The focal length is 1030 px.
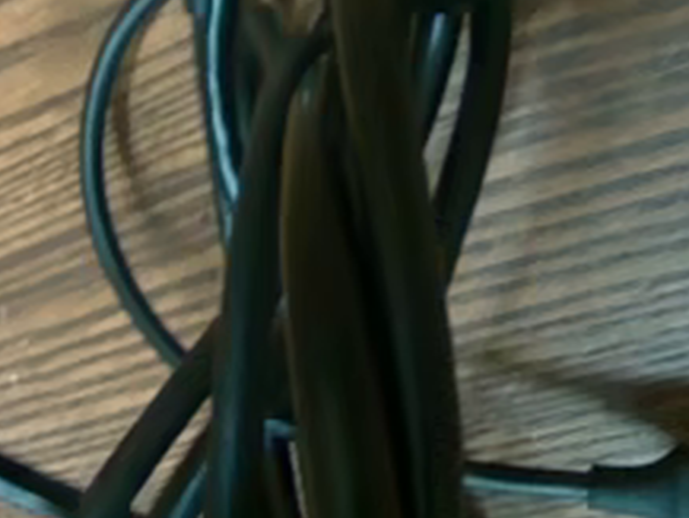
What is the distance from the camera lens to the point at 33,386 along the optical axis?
208 mm

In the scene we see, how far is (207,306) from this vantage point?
0.184m

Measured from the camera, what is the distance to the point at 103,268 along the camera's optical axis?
0.607 feet

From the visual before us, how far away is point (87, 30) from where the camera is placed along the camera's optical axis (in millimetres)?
172

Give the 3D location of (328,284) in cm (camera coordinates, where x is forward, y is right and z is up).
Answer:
(7.6, -0.1, -0.2)

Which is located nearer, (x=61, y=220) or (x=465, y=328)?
(x=465, y=328)

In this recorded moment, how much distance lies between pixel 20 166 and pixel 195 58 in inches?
1.71

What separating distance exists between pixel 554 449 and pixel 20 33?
11.3 centimetres

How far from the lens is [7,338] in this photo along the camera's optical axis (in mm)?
206

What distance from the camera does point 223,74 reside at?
0.497ft

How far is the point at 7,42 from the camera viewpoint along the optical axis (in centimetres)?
17.9

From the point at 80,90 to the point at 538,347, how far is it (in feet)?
0.287

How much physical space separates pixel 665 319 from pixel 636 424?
1.9 centimetres

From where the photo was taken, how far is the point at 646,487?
0.524 ft

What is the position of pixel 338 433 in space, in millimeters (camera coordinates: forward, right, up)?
(70, 0, -12)

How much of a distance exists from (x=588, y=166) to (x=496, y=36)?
33mm

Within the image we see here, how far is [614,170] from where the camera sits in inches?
5.76

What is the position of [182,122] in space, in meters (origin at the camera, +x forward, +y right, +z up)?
(0.172, -0.026, 0.023)

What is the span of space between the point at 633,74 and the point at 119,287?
96 mm
